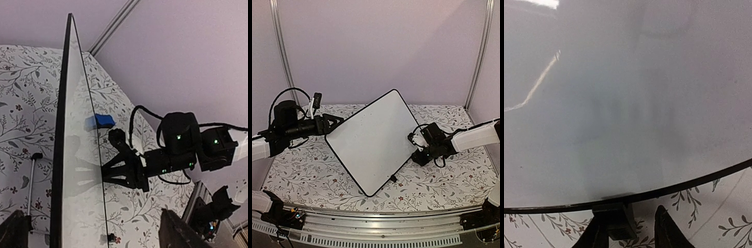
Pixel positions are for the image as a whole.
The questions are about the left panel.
The distance from the camera to the point at (186, 179) is 0.766 m.
As the crow flies, the thin grey stand rod at (30, 185) to the point at (7, 163) is 0.056 m.
The depth of the point at (214, 149) is 0.396 m.
The camera's distance to the thin grey stand rod at (30, 185) comes out to 0.339 m.
Measured from the camera, the point at (170, 223) is 0.085 m away.
The distance between the lens and the point at (106, 220) is 0.407 m.
Of the point at (0, 83) and the point at (7, 163), the camera is closer to the point at (7, 163).
